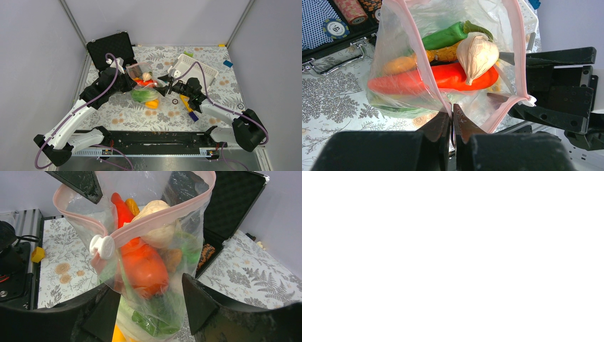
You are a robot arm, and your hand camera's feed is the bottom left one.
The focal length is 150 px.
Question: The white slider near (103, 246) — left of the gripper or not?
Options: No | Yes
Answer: Yes

